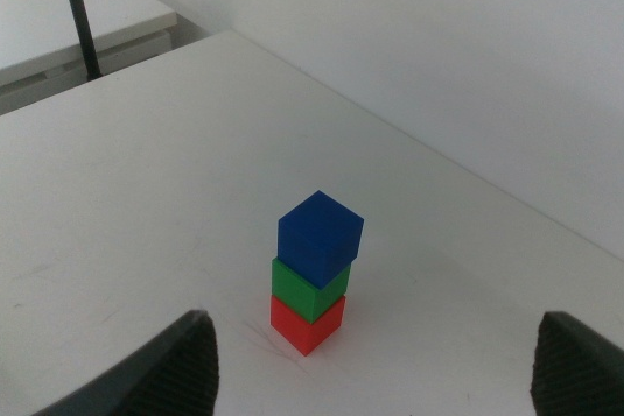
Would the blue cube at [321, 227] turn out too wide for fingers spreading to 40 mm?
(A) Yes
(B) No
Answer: A
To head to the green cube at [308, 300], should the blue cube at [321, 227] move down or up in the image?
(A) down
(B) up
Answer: A
